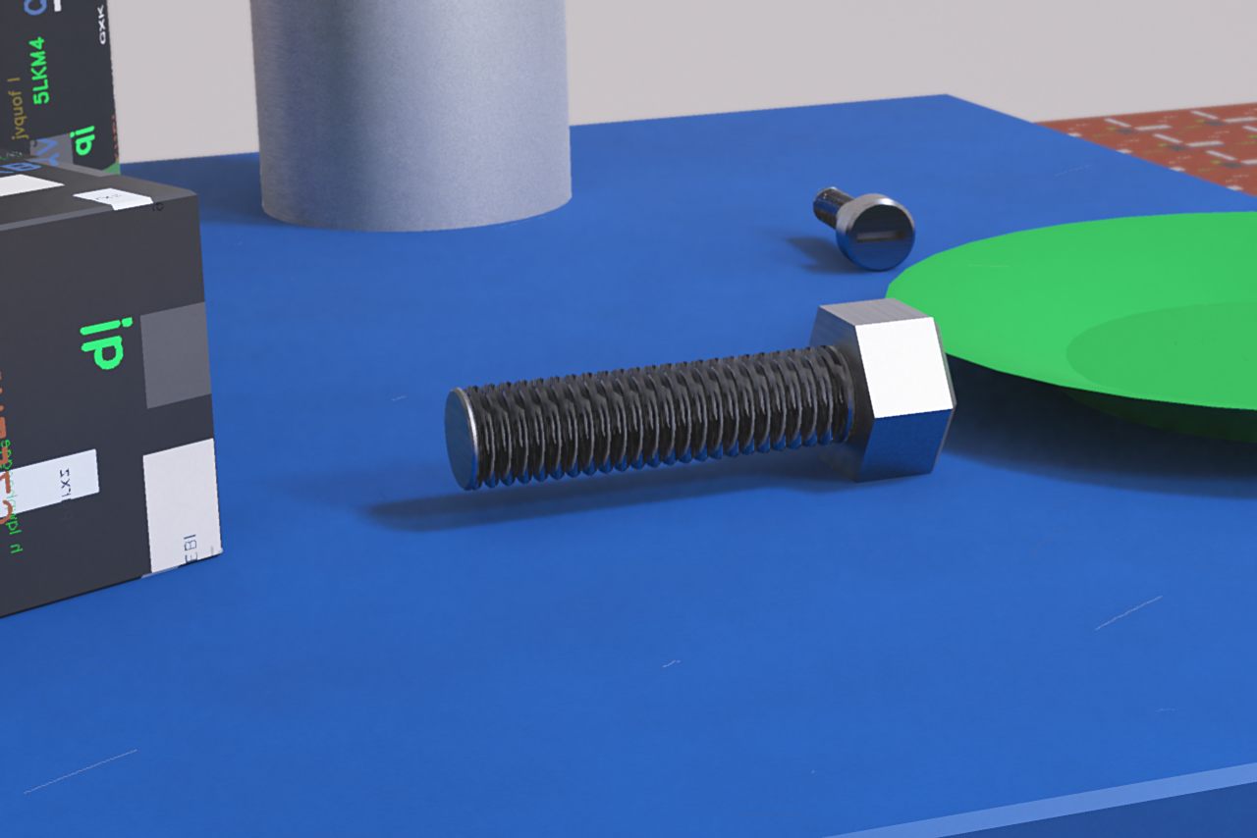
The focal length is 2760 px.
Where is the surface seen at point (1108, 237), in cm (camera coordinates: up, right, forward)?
(4.4, 11.6, 66.7)

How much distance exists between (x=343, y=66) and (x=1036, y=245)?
0.209 meters

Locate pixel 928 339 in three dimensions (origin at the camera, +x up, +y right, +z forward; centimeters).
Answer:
(1.5, 5.7, 52.7)

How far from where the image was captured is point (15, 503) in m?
0.467

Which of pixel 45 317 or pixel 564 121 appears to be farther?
pixel 564 121

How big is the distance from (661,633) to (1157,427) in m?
0.152

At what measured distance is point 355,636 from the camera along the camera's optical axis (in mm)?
458

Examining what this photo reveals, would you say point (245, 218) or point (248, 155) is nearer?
point (245, 218)

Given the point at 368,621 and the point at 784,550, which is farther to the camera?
the point at 784,550

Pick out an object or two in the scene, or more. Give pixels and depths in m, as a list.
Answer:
- bolt (867, 228): 0.699 m

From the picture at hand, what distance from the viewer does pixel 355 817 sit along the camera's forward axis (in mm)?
387

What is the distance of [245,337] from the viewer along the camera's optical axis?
656mm

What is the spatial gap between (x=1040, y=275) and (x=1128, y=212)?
132mm

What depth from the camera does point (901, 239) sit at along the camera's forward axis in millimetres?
702

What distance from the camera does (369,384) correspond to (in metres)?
0.612

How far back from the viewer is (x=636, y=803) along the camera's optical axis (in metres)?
0.390

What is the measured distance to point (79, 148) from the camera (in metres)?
0.639

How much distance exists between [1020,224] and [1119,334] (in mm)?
139
